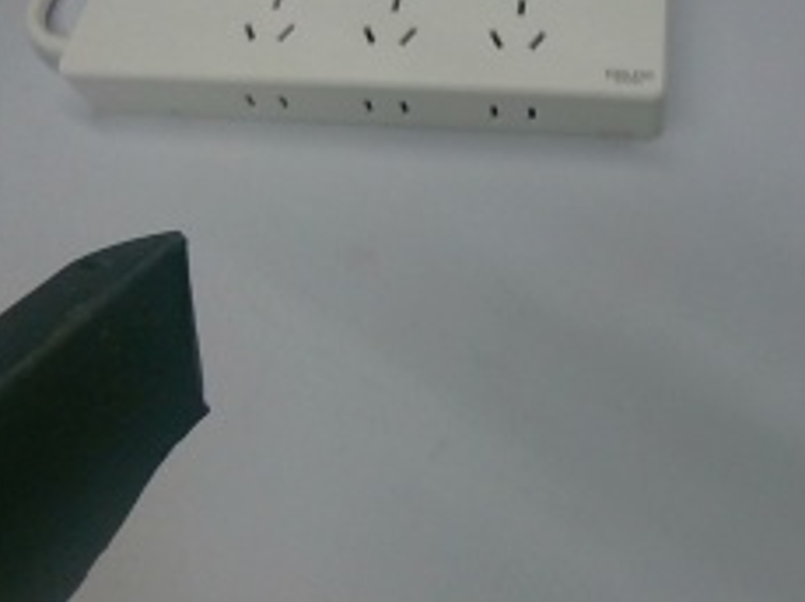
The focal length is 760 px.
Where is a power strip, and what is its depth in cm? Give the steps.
Location: (404, 12)
Endpoints: (86, 9), (664, 19)
Size in pixels = √((664 - 86)² + (19 - 9)²) = 578 px
True size ≈ 20.9 cm
Distance = focal length × true size / size in pixels = 760 × 20.9 / 578 = 27.5 cm
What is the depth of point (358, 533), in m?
0.212
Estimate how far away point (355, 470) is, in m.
0.220
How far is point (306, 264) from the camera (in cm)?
25.2
